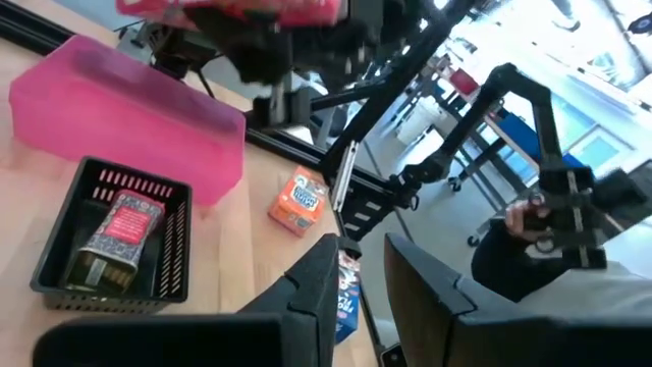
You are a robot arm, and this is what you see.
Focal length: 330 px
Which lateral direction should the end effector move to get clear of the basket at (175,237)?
right
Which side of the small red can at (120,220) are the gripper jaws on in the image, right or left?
right
